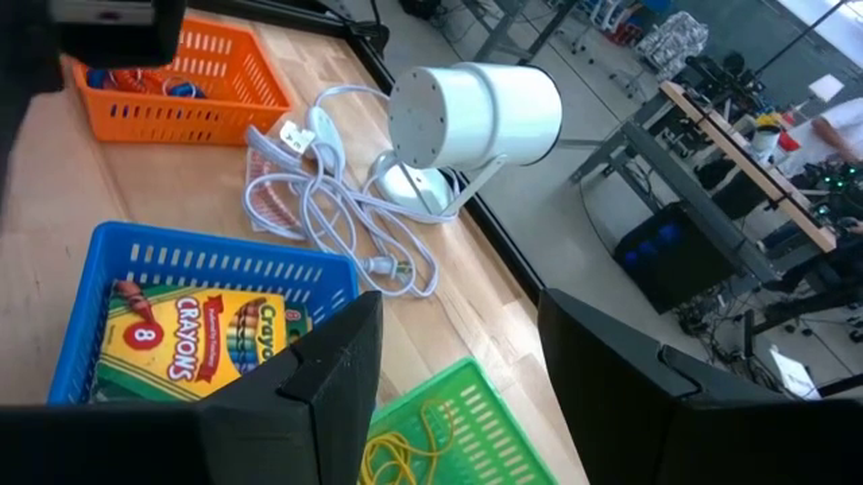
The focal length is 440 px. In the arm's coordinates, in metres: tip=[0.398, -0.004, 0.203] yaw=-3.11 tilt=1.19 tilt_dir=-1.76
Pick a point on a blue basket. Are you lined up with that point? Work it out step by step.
Blue basket: at (204, 317)
Where the gripper would land if it went straight down: below the image
Gap right in the image ≈ -0.068 m
Gap up in the image ≈ 0.085 m
Image right, in the arm's axes = (cos(yaw), sin(yaw)) = (cos(-3.11), sin(-3.11)) = (-1.000, -0.032)
Image up, in the arm's axes = (-sin(yaw), cos(yaw)) = (0.032, -1.000)
Move = gap right * image right + gap up * image up = -0.068 * (-1.000, -0.032) + 0.085 * (0.032, -1.000) = (0.071, -0.083) m
Goal = tip + move = (0.398, -0.004) + (0.071, -0.083) = (0.469, -0.087) m
Distance to move = sqrt(0.071^2 + (-0.083)^2) = 0.109 m
Lined up (within 0.02 m)? 0.109 >= 0.02, so no
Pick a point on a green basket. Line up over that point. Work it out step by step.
Green basket: at (438, 425)
Where the gripper would land if it went straight down: below the image
Gap right in the image ≈ 0.112 m
Gap up in the image ≈ 0.071 m
Image right, in the arm's axes = (cos(yaw), sin(yaw)) = (cos(-3.11), sin(-3.11)) = (-1.000, -0.032)
Image up, in the arm's axes = (-sin(yaw), cos(yaw)) = (0.032, -1.000)
Move = gap right * image right + gap up * image up = 0.112 * (-1.000, -0.032) + 0.071 * (0.032, -1.000) = (-0.110, -0.075) m
Goal = tip + move = (0.398, -0.004) + (-0.110, -0.075) = (0.288, -0.079) m
Distance to move = sqrt((-0.110)^2 + (-0.075)^2) = 0.133 m
Lined up before moving (within 0.02 m)? 0.133 >= 0.02, so no
